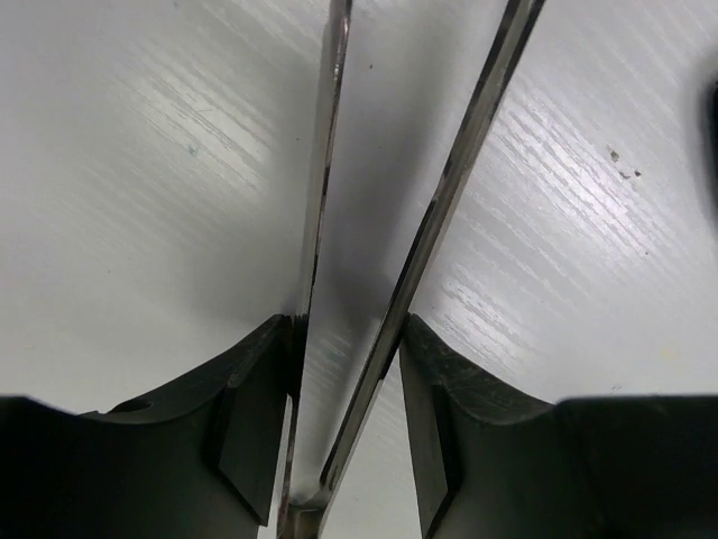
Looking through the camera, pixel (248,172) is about 5.0 in away.
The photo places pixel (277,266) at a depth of 5.5 in.
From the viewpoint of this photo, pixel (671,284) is 5.6 in away.
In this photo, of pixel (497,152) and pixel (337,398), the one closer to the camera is pixel (497,152).
